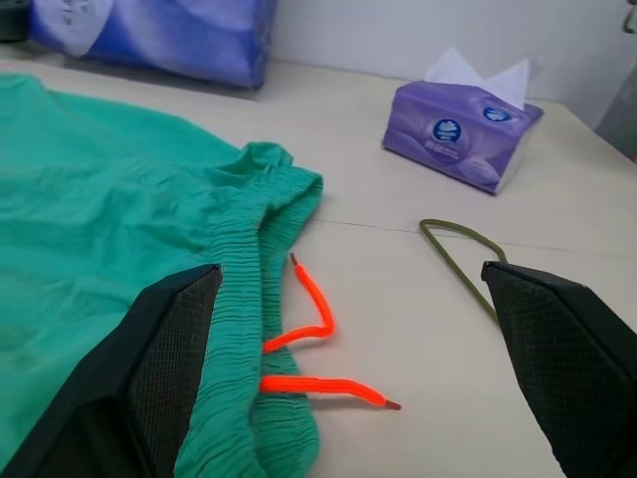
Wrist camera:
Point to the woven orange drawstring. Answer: (317,330)
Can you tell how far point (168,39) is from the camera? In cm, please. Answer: 40.3
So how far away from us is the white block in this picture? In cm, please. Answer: white block not found
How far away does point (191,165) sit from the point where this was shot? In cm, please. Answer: 25.3
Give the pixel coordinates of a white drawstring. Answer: not in view
